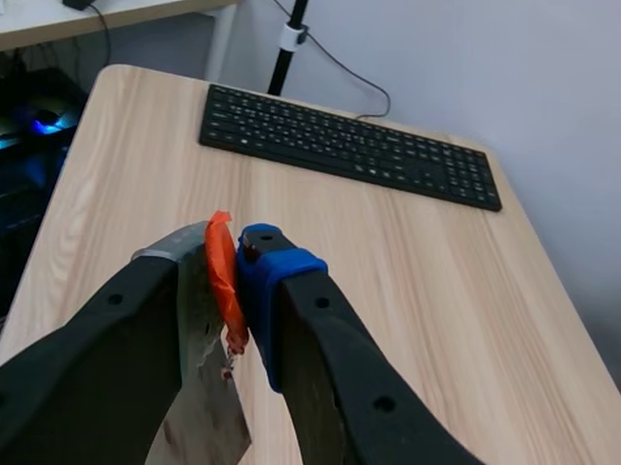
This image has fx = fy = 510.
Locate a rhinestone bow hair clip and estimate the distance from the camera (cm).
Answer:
I can't answer that: there isn't a rhinestone bow hair clip in the photo.
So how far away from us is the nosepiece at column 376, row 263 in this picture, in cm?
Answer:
I don't see any nosepiece in this image.
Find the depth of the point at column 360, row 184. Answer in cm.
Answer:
Around 65.2 centimetres
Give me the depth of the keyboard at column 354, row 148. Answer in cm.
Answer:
Around 68.1 centimetres
